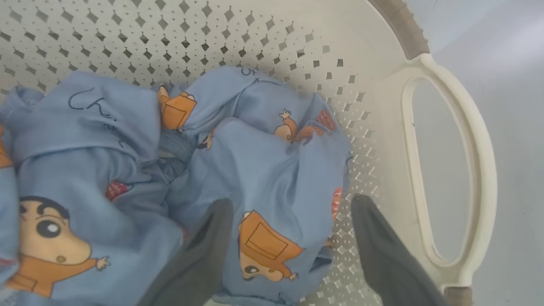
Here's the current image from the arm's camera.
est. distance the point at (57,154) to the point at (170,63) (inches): 3.6
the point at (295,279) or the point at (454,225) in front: point at (295,279)
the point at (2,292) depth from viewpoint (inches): 6.0
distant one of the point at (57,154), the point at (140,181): point at (140,181)
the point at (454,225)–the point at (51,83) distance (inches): 14.8
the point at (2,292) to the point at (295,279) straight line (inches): 6.1
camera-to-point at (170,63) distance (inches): 8.3
